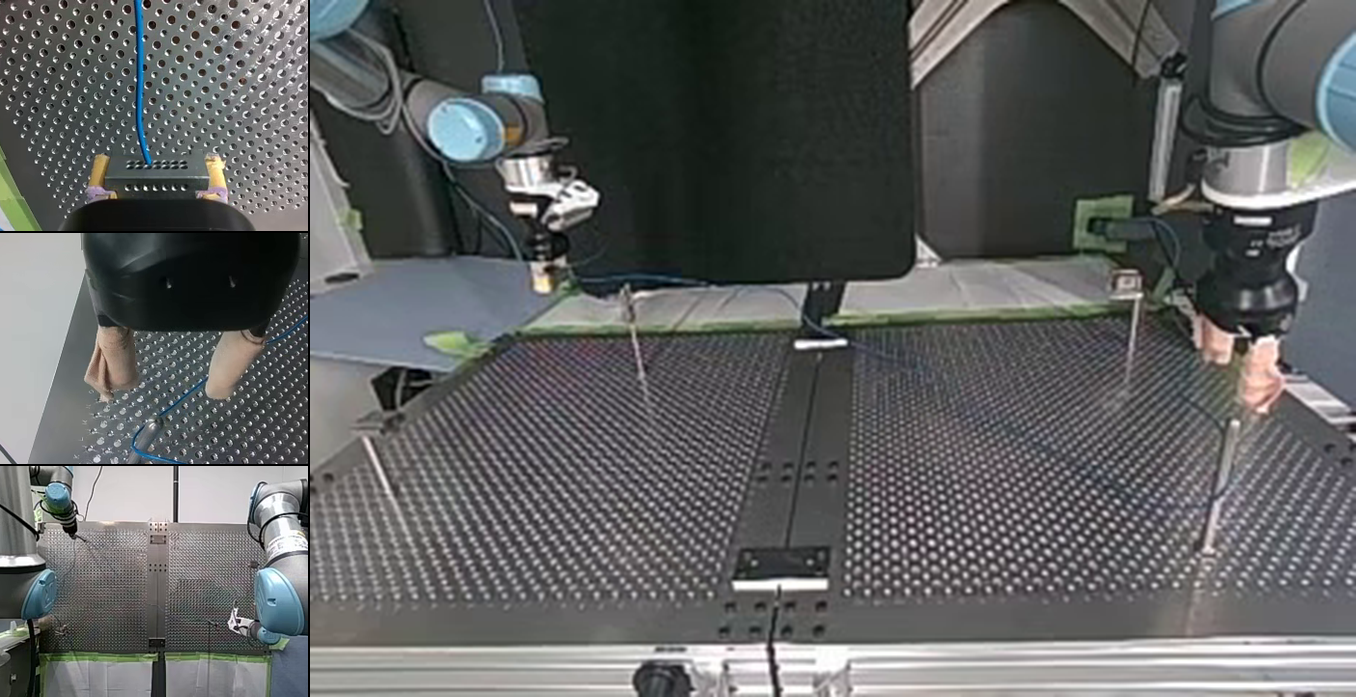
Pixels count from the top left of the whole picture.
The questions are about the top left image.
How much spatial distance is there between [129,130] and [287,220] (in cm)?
25.2

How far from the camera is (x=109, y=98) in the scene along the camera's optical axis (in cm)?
33.3

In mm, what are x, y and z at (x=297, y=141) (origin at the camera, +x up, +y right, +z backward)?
(-30, 169, -342)

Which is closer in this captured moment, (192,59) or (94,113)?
(192,59)

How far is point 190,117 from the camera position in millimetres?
338

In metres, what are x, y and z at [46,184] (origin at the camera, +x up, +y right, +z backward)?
(-0.095, -0.147, -0.397)

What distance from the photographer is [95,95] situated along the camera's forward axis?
335 millimetres

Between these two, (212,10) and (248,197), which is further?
(248,197)

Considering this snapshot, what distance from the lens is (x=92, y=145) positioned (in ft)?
1.195

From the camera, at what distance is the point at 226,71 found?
1.018ft

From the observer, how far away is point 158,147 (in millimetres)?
360

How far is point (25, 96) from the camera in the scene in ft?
1.117

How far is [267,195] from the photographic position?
1.250 feet

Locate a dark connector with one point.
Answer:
(153, 178)

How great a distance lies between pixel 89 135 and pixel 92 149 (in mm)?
23

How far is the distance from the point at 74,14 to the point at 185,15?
11.0cm

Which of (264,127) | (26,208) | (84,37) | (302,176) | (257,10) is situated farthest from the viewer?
(26,208)

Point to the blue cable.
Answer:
(139, 76)

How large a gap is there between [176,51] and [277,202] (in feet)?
0.802
